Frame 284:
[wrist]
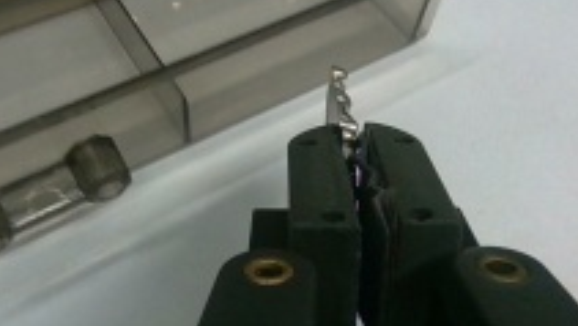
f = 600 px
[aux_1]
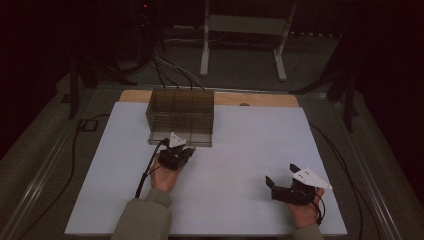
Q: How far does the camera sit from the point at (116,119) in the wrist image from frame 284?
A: around 0.125 metres
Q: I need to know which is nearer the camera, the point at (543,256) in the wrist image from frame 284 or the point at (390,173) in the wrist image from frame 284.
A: the point at (390,173) in the wrist image from frame 284
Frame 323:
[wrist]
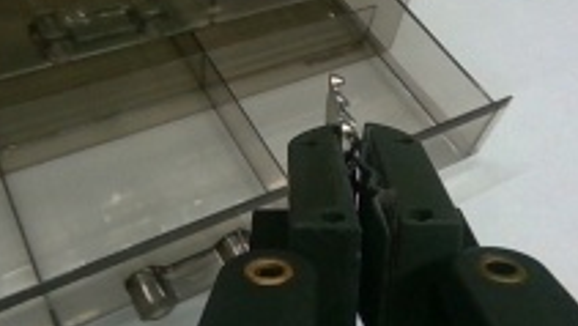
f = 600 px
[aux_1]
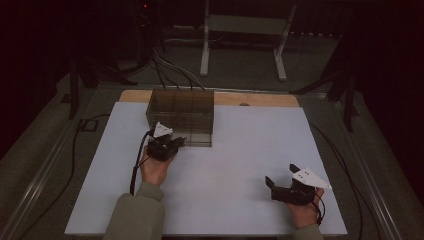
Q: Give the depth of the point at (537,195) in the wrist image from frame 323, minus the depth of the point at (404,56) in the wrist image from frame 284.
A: 0.038 metres
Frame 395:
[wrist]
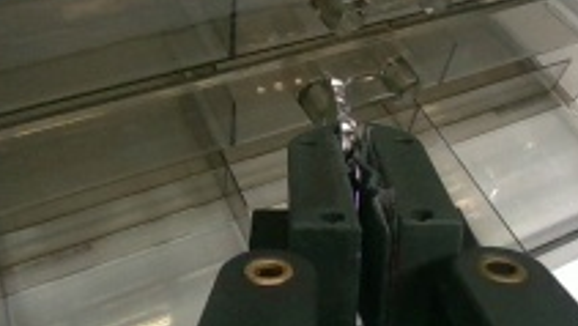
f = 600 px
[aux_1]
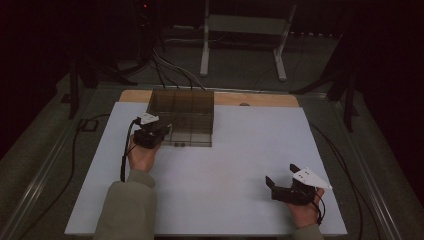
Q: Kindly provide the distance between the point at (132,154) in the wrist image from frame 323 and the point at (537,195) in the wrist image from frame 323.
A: around 0.143 metres
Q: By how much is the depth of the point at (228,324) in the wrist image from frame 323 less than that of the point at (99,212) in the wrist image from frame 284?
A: 0.076 metres
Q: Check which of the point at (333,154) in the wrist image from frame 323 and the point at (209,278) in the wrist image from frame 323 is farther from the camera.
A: the point at (209,278) in the wrist image from frame 323
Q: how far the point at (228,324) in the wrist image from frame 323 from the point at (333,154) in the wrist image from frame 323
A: around 0.041 metres
